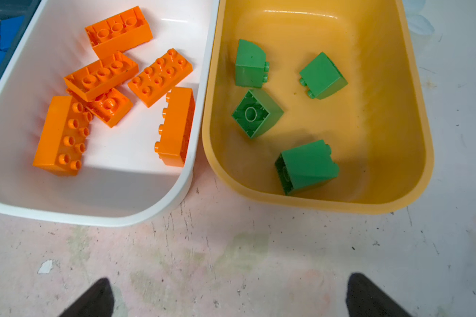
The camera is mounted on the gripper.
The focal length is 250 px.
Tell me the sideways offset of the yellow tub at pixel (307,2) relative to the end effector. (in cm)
9.9 right

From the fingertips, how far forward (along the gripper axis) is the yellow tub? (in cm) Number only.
26.8

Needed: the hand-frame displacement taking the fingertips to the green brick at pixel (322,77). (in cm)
9.7 right, 3.4 up and 18.3 forward

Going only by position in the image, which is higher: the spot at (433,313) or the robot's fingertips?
the robot's fingertips

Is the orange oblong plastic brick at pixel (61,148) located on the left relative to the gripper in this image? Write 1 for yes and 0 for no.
1

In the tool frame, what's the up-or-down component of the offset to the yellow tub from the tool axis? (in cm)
9.8 up

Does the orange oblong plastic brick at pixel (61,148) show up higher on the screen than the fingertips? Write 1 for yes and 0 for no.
1

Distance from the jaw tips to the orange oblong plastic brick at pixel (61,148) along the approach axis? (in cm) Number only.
12.9

